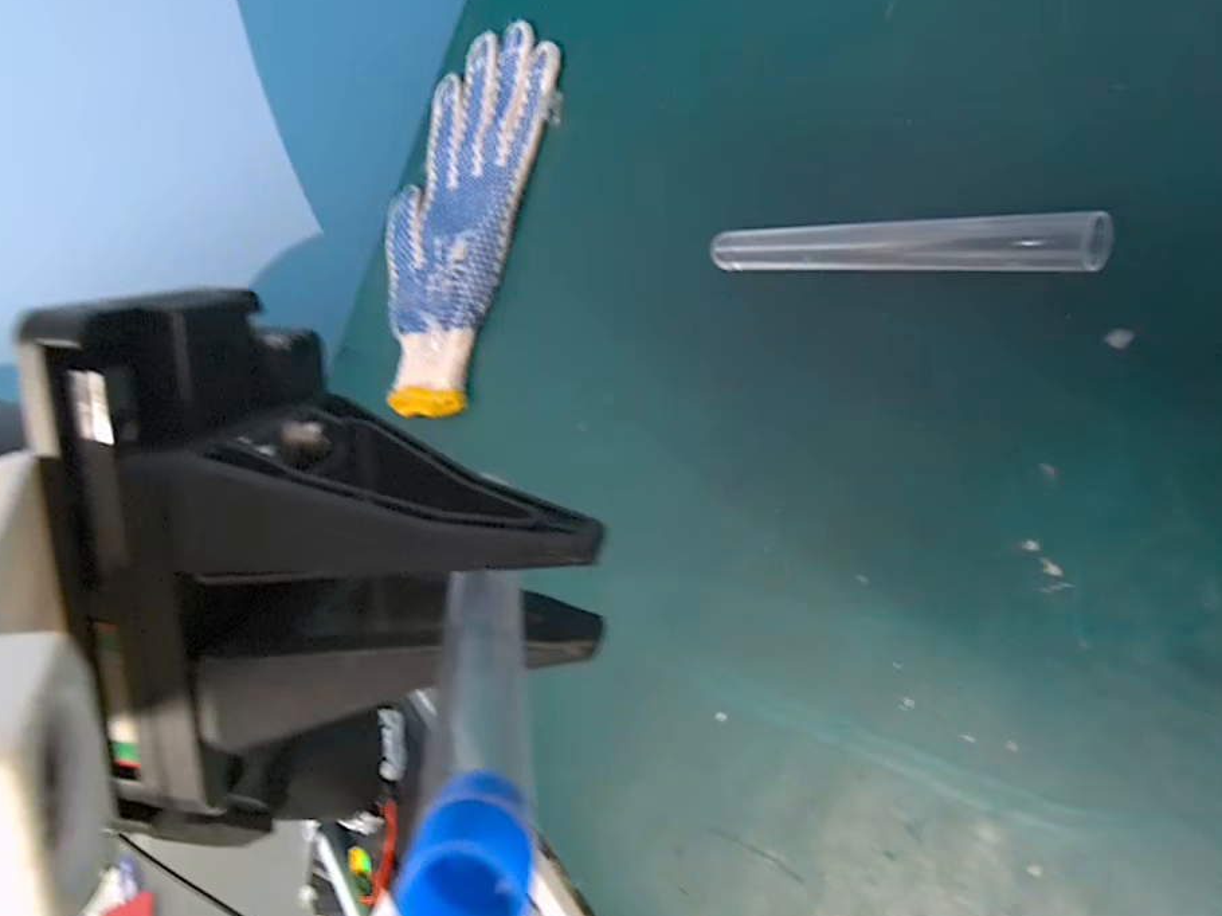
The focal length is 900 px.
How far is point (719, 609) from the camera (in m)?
0.340
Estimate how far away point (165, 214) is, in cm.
57.3
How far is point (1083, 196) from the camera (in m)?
0.268
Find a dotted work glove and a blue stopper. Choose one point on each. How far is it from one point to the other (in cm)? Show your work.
Dotted work glove: at (450, 230), depth ≈ 51.9 cm
Blue stopper: at (467, 873), depth ≈ 10.6 cm
Offset across the image ≈ 22.3 cm
Depth offset = 51.9 − 10.6 = 41.3 cm
Total distance = √(offset across the image² + depth offset²) = √(22.3² + 41.3²) = 46.9 cm
